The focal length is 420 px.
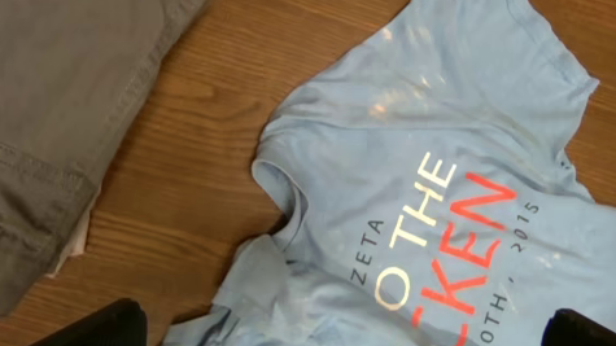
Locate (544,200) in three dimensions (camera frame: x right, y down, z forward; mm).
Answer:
(228, 26, 385)

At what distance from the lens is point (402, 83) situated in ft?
1.217

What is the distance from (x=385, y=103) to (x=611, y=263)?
0.927 feet

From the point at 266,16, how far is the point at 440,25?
155 millimetres

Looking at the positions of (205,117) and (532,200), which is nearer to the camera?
(205,117)

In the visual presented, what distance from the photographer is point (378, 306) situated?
0.363 meters

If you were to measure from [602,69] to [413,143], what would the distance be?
0.216 metres

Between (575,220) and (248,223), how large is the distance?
1.028 ft

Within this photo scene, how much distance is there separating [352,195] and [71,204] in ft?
0.681

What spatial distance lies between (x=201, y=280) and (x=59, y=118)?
161 mm

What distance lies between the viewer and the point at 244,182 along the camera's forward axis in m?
0.359

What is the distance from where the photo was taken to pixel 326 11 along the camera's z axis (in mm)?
367

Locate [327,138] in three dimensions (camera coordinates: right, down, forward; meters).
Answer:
(0.018, -0.030, 0.364)

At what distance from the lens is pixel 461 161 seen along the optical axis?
1.234 feet

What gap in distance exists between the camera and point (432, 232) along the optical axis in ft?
1.227

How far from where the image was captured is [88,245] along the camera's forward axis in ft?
1.139

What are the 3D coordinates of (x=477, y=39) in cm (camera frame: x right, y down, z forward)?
(15.8, -12.5, 37.8)

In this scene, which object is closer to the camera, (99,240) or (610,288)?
(99,240)

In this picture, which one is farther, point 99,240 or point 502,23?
point 502,23

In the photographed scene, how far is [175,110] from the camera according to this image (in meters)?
0.354

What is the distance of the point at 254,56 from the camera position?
1.184 ft
